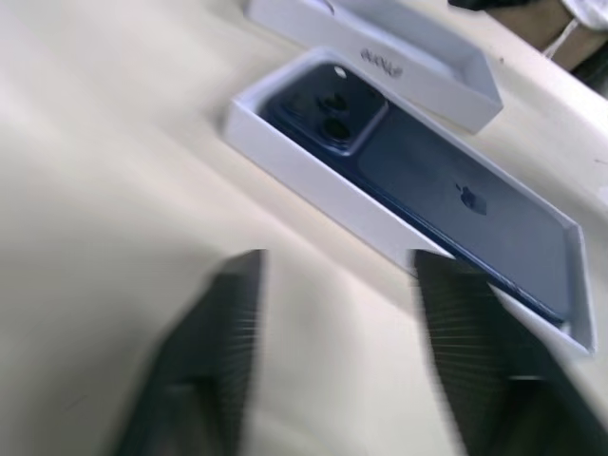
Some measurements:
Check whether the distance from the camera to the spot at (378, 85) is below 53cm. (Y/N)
Y

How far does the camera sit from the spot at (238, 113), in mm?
147mm

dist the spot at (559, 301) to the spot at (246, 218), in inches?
5.5in

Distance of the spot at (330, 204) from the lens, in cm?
15.5cm

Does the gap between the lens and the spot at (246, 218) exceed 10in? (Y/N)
N

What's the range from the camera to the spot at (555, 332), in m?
0.146m

